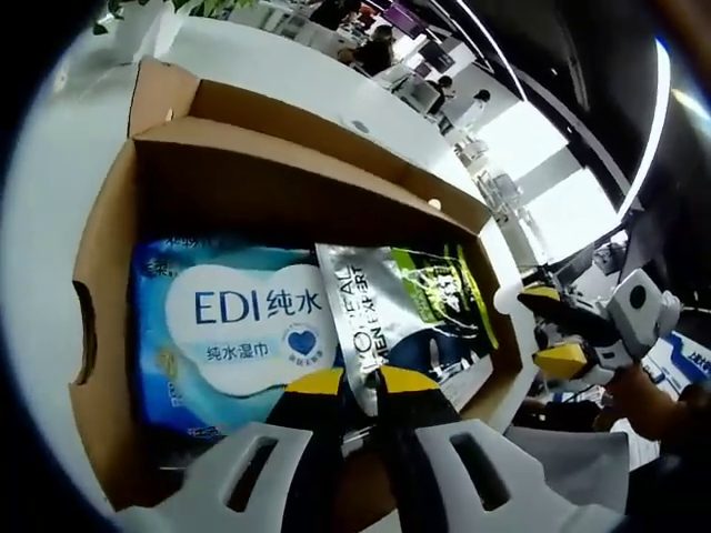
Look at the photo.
### From the camera, how far is the surface at [463, 395] in inches?
about 5.6 in

### Distance of the surface at [250, 102] from camera < 3.7 in?
no

### What's the distance to the silver-and-green pouch near [412, 317] from the camera position in inches?
about 6.0 in

### Can you tell how far the surface at [263, 402] is from the camera in inches?
about 3.9 in

### Work out how far the silver-and-green pouch near [412, 317] is from the surface at [263, 402]. [inches]
about 4.2 in

### Is the surface at [232, 154] or the surface at [392, 353] the nearer one?
the surface at [232, 154]

### How far does the camera sit from the surface at [329, 214] in inches?
about 5.4 in

### Estimate how far from the lens the surface at [399, 84] is. [inches]
about 87.9 in

